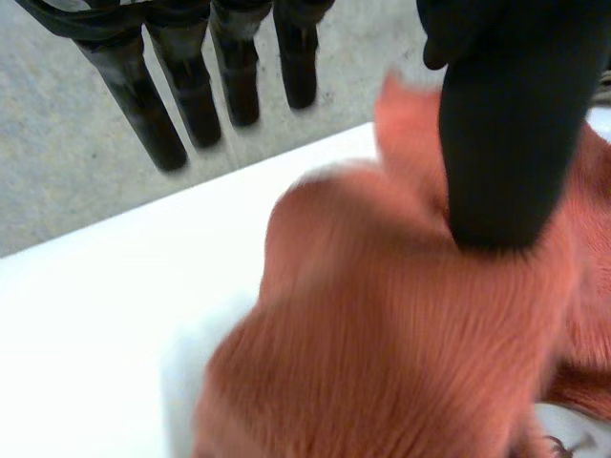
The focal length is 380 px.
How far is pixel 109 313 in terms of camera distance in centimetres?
39.7

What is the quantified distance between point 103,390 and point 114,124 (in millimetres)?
423

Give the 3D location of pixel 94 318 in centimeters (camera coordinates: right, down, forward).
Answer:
(-22.3, 9.1, 39.2)

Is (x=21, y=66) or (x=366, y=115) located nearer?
(x=21, y=66)

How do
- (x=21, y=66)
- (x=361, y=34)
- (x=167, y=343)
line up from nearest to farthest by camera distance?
(x=167, y=343) → (x=21, y=66) → (x=361, y=34)

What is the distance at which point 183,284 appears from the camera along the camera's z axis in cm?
43.7

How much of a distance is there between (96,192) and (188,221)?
172 millimetres

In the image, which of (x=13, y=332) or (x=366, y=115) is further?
(x=366, y=115)

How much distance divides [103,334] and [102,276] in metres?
0.12

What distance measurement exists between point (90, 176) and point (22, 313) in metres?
0.25

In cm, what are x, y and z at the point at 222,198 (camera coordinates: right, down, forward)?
(-13.5, -5.4, 60.7)

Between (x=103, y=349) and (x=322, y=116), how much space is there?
552 millimetres

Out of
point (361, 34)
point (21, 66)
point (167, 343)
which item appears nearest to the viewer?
point (167, 343)

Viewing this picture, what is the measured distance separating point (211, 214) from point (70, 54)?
0.980ft

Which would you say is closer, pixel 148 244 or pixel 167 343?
pixel 167 343

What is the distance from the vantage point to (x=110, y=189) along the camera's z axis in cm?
60.6

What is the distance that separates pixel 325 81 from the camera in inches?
27.83

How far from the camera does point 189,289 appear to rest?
1.402 feet

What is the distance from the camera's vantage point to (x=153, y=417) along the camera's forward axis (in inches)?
11.37

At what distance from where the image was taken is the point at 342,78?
2.366 feet

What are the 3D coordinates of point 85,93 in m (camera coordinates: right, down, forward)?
(-0.327, -0.206, 0.550)

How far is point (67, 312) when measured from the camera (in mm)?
406

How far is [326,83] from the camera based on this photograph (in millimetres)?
709
